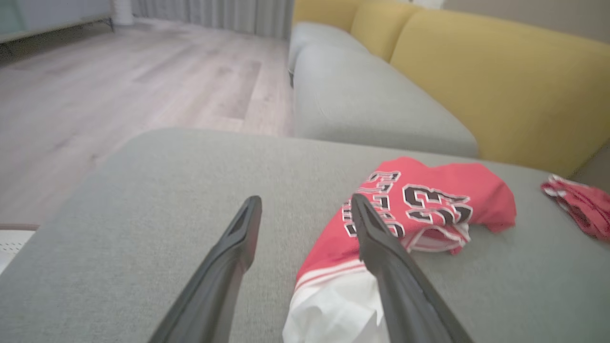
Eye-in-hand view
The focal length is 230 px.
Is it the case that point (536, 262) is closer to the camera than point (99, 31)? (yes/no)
Yes
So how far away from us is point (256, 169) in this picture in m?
0.36
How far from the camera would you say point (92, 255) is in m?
0.23
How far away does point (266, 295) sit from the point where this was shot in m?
0.22
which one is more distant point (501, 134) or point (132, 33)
point (132, 33)
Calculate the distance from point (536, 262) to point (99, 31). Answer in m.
3.32
